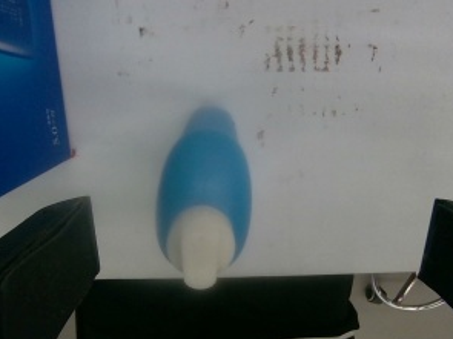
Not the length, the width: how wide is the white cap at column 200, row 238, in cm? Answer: 3.2 centimeters
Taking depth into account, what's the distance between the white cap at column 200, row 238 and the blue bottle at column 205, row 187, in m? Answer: 0.029 meters
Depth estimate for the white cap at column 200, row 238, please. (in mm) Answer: 155 millimeters
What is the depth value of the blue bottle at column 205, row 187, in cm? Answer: 17.2 centimeters
